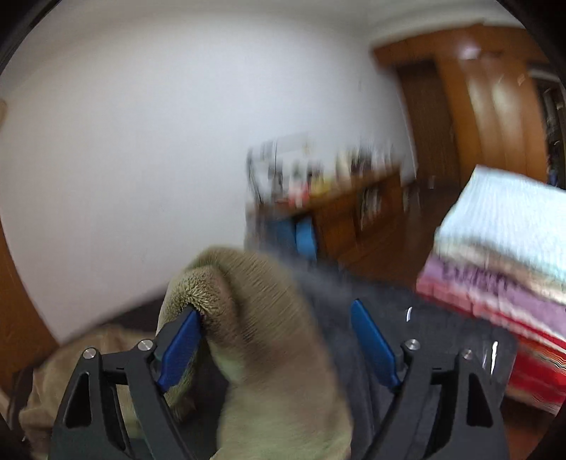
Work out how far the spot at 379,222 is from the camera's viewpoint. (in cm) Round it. 182
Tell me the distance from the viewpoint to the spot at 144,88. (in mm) 1052
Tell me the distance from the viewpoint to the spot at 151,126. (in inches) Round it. 47
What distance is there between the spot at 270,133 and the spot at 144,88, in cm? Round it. 113
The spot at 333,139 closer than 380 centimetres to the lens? yes
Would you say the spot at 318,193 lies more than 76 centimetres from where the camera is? yes
